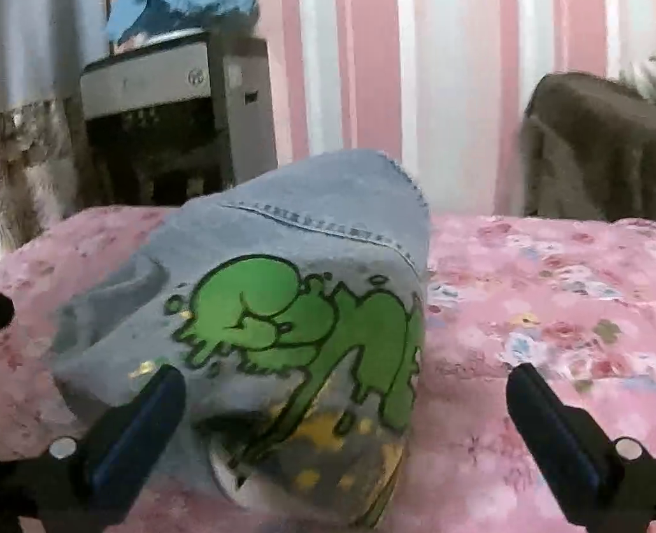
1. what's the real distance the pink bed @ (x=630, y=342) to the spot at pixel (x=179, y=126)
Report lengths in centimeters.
The segment joining the pink bed @ (x=630, y=342) and the spot at pixel (x=179, y=126) has a length of 76.7cm.
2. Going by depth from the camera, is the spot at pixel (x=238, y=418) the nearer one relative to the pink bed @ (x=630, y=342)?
Yep.
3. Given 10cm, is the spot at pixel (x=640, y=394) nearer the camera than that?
Nope.
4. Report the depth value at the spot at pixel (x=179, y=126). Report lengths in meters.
The range from the camera to the spot at pixel (x=179, y=126) is 0.686m.
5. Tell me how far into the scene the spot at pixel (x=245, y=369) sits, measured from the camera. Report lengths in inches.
The z-distance from the camera to the spot at pixel (x=245, y=369) is 6.6in.
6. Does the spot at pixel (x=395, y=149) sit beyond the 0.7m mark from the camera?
Yep.
